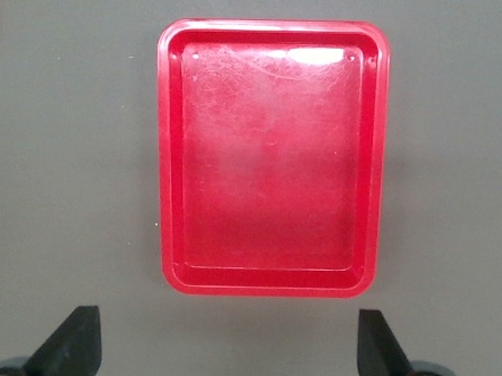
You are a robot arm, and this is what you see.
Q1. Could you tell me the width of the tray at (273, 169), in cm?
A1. 26.6 cm

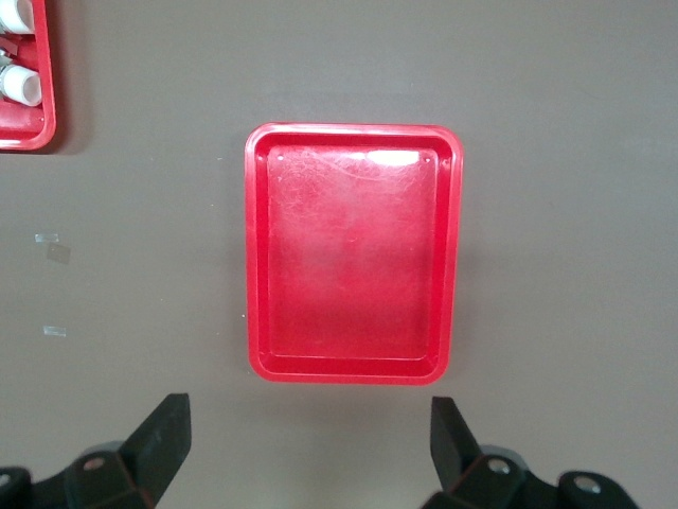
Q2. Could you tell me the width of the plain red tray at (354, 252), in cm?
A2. 26.5 cm

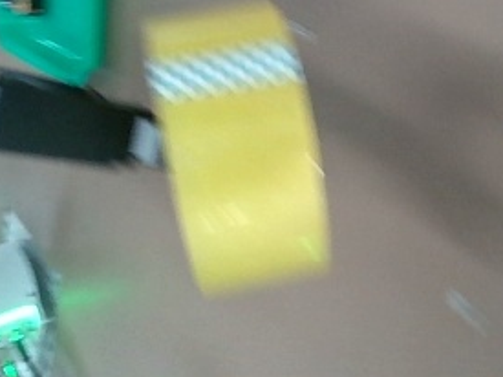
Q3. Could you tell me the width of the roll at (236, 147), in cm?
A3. 5.6 cm

